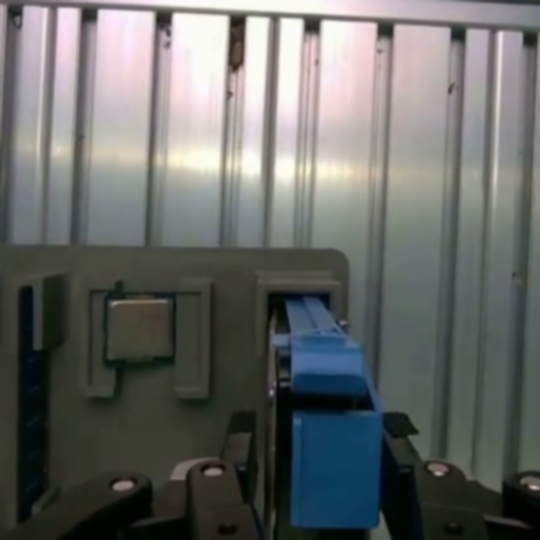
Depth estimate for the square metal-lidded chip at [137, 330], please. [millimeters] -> 256 millimetres
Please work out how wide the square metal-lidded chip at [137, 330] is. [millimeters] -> 32 millimetres
